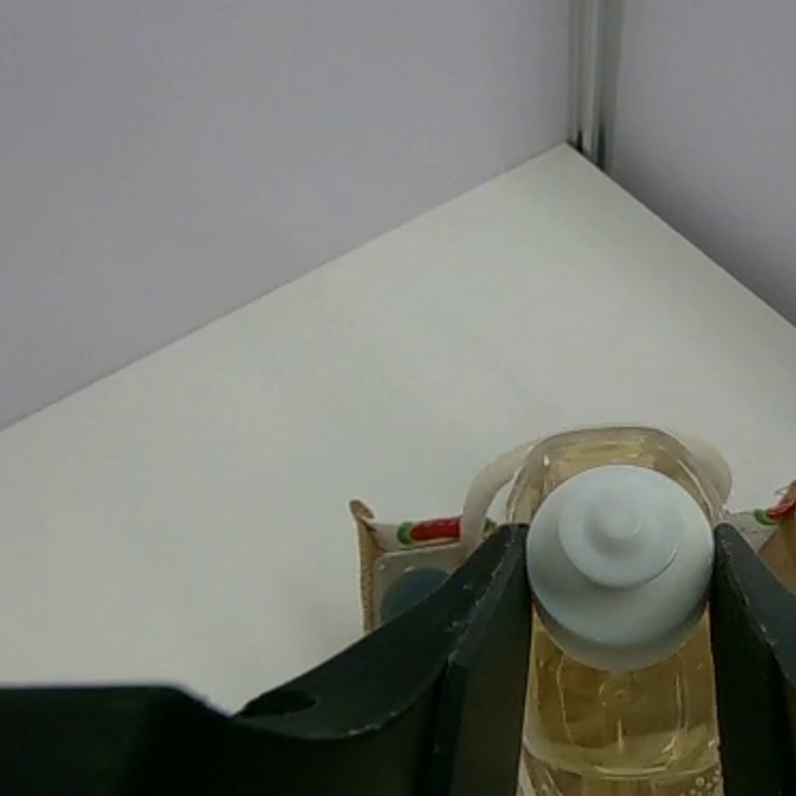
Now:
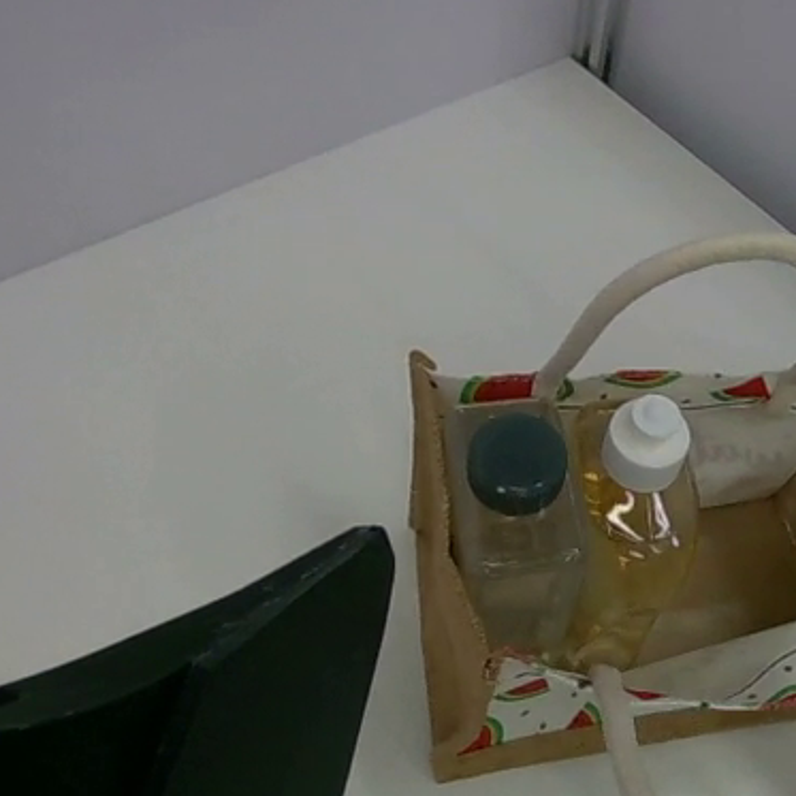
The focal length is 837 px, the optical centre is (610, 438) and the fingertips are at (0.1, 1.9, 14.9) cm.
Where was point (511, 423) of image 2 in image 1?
[420, 577]
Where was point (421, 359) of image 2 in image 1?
[360, 508]
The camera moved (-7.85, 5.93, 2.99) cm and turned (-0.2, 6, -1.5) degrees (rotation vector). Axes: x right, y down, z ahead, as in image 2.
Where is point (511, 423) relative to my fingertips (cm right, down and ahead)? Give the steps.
Same point in image 1: (420, 577)
Lens distortion: small
Without the rotation = (420, 577) rotated by (0.2, -6, 1.5) degrees = (322, 572)
Disparity in x = 322 − 511 = -189 px
Pixels from centre = 322 − 610 = -288 px
Depth = (focal length × move right − pixels from centre × move ahead) ÷ disparity = (837 × (-7.85) − (-288) × 2.99) ÷ (-189) = (-6570.45 − (-861.12)) ÷ (-189) = -5709.33 ÷ (-189) = 30.2 cm
Right of the camera = (x − centre x) × depth ÷ focal length = (511 − 610) × 30.2 ÷ 837 = -3.6 cm
Down from the camera = (y − centre y) × depth ÷ focal length = (423 − 438) × 30.2 ÷ 837 = -0.5 cm
Offset = (right, down, depth) − fingertips = (-3.6, -0.5, 30.2) − (0.1, 1.9, 14.9) = (-3.7, -2.4, 15.3) cm
Would the fingertips close on that exact spot? no
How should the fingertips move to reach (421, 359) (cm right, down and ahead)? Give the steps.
Same point in image 1: (360, 508)
Lens distortion: small
Without the rotation = (360, 508) rotated by (0.2, -6, 1.5) degrees = (259, 500)
Disparity in x = 259 − 421 = -162 px
Pixels from centre = 259 − 610 = -351 px
Depth = (focal length × move right − pixels from centre × move ahead) ÷ disparity = (837 × (-7.85) − (-351) × 2.99) ÷ (-162) = (-6570.45 − (-1049.49)) ÷ (-162) = -5520.96 ÷ (-162) = 34.1 cm
Right of the camera = (x − centre x) × depth ÷ focal length = (421 − 610) × 34.1 ÷ 837 = -7.7 cm
Down from the camera = (y − centre y) × depth ÷ focal length = (359 − 438) × 34.1 ÷ 837 = -3.2 cm
Offset = (right, down, depth) − fingertips = (-7.7, -3.2, 34.1) − (0.1, 1.9, 14.9) = (-7.8, -5.1, 19.2) cm
Would the fingertips close on that exact spot? no
